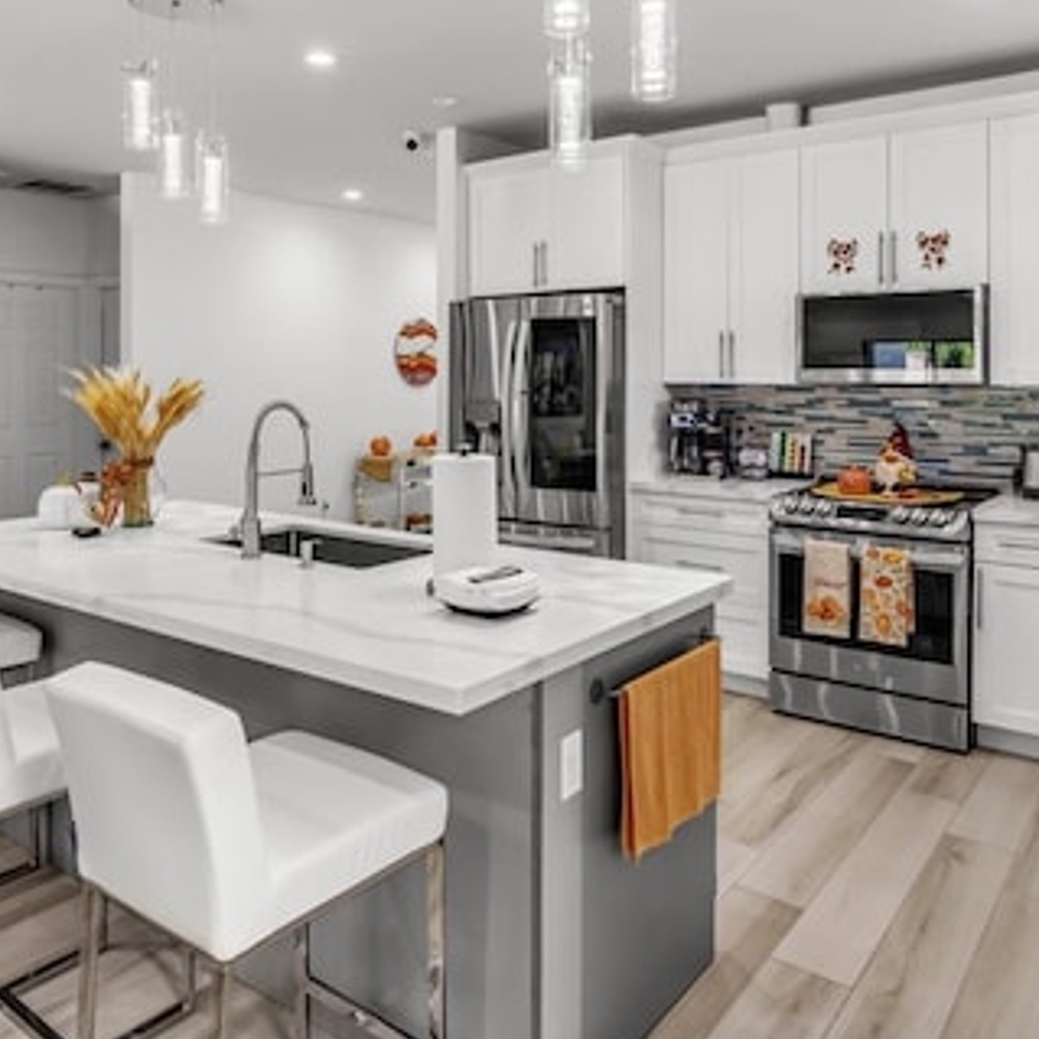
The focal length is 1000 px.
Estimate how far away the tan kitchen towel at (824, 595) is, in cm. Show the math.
Opposite edges: (829, 540), (826, 638)
Actual size ≈ 38.1 cm
Size in the image = sqrt((829 - 826)^2 + (638 - 540)^2) = 98 px
Depth = focal length * actual size / size in the image = 1000 * 38.1 / 98 = 388.8 cm
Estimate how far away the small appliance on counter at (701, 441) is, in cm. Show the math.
Opposite edges: (699, 398), (699, 475)
Actual size ≈ 36.7 cm
Size in the image = 475 - 398 = 77 px
Depth = focal length * actual size / size in the image = 1000 * 36.7 / 77 = 476.6 cm
